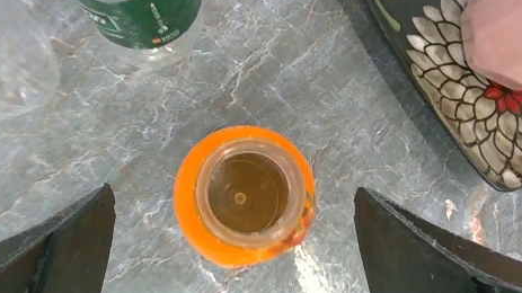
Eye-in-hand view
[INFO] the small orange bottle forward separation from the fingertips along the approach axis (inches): 0.4
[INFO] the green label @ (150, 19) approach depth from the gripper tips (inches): 3.2
